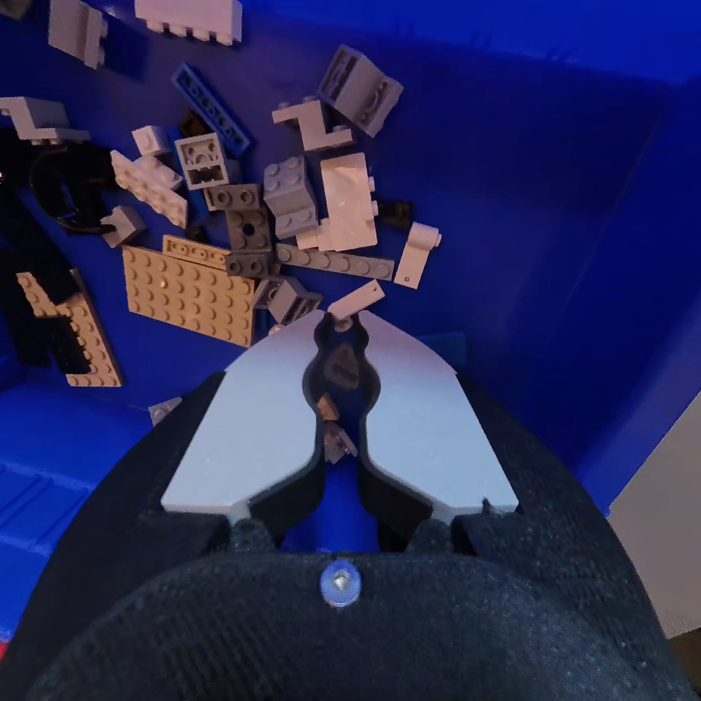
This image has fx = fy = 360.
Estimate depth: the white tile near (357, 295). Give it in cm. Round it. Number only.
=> 14
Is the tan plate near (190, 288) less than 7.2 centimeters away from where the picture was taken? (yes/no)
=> No
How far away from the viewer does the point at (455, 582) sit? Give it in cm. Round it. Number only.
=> 5
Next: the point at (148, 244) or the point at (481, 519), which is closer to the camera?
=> point at (481, 519)
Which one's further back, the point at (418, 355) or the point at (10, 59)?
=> point at (10, 59)
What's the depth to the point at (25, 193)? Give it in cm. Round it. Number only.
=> 15
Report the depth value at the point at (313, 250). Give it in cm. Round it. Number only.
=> 14
